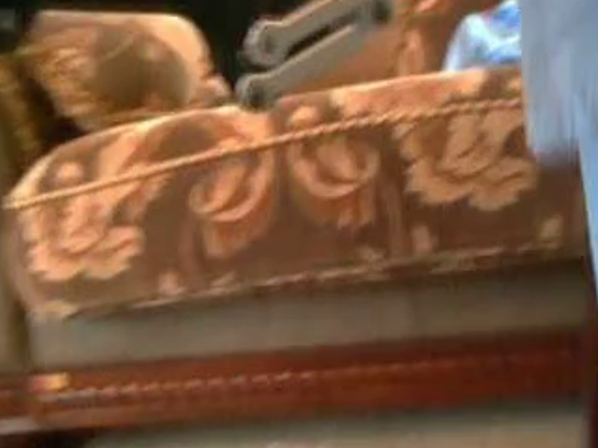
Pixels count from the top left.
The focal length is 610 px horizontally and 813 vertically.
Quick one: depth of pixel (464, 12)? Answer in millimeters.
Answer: 1450 millimeters
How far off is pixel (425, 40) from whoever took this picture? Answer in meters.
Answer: 1.467 meters
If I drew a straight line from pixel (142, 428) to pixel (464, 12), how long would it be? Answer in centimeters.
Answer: 101.1 centimeters
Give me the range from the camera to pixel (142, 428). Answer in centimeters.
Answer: 125.2 centimeters
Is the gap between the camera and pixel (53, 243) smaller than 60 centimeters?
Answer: no
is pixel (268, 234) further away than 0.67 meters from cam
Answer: yes
